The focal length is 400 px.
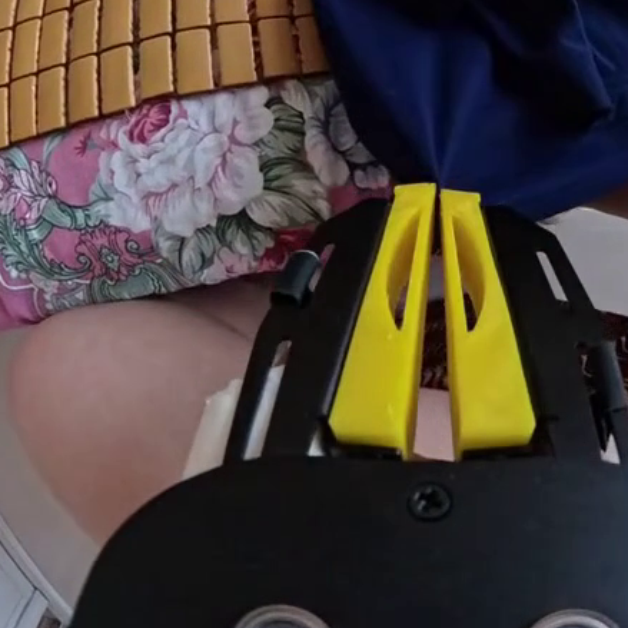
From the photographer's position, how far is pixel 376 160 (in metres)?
0.222

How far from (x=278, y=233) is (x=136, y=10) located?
6.60 inches

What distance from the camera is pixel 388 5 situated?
19.2cm

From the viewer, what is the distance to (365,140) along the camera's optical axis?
8.43 inches

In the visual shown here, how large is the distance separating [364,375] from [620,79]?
0.298 meters

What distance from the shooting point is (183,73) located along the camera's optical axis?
204mm

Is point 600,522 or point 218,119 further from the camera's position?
point 218,119

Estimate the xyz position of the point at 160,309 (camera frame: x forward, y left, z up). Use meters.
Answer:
(0.276, 0.104, -0.002)

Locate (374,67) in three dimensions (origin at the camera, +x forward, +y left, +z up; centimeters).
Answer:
(19.0, -2.7, 13.2)

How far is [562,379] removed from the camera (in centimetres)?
6.5

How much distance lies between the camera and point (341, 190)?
23.3 centimetres

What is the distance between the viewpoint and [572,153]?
0.219 metres

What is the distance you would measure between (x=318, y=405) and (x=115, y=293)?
232 mm

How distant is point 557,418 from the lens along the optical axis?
0.061 m

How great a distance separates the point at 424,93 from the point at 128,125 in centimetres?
17.6

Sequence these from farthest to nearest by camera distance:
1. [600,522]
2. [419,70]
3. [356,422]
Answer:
[419,70] → [356,422] → [600,522]

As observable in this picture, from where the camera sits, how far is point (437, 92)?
0.660 ft

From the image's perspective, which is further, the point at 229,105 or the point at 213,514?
the point at 229,105

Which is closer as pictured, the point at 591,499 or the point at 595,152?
the point at 591,499

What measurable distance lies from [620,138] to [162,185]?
1.049 feet

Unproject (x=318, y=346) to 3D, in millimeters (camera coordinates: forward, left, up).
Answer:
(82, -1, -6)

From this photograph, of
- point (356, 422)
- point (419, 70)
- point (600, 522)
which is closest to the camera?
point (600, 522)

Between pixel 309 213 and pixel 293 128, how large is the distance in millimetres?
51
